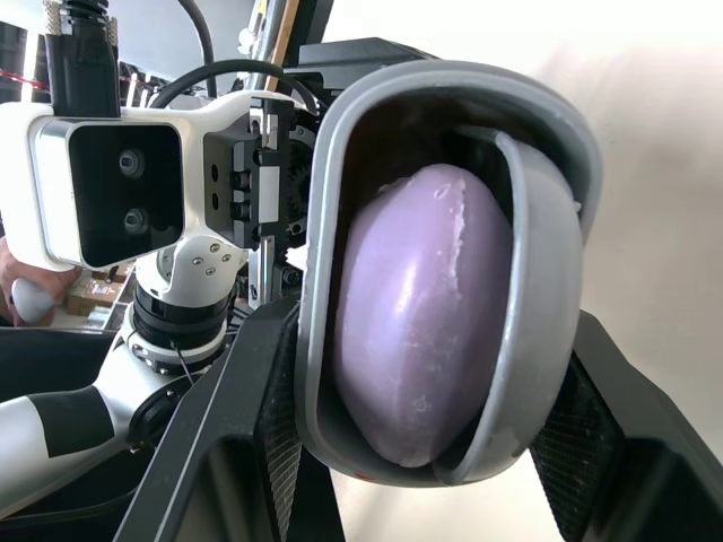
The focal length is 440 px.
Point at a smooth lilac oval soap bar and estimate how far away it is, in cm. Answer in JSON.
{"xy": [425, 277], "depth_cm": 5.6}
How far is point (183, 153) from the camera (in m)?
0.146
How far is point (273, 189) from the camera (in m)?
0.140
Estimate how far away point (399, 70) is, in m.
0.062
